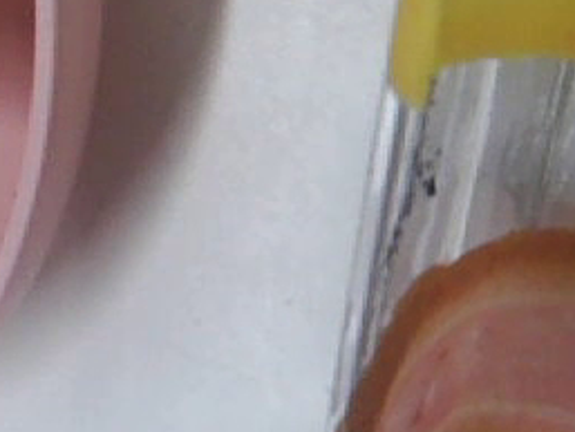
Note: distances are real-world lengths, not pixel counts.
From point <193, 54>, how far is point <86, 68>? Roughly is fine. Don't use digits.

two centimetres

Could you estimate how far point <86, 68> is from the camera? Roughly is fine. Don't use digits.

sixteen centimetres

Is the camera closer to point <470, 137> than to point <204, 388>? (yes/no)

yes

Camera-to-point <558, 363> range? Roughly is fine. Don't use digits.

sixteen centimetres

